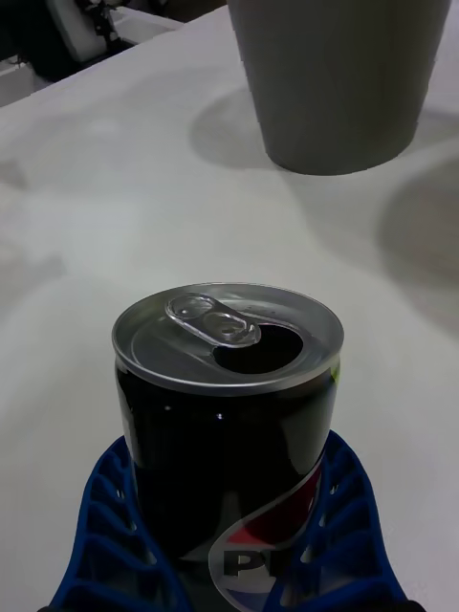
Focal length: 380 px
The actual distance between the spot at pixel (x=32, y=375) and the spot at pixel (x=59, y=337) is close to 1.4 inches.
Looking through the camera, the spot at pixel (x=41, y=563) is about 7.9 inches away.
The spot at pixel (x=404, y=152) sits 13.9 inches from the camera.
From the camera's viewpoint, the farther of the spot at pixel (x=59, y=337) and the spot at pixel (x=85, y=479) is the spot at pixel (x=59, y=337).
